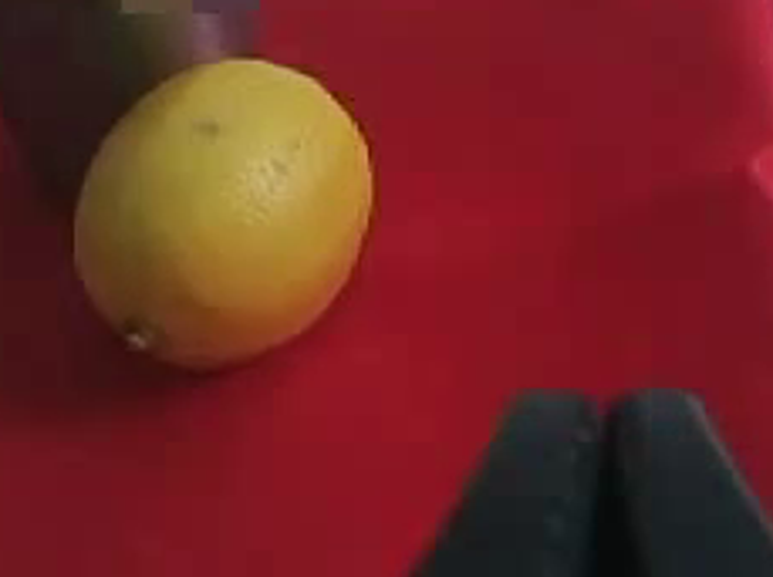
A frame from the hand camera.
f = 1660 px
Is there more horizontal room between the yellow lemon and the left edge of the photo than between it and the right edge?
No
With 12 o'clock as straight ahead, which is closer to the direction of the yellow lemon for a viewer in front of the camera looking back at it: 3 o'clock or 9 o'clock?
3 o'clock
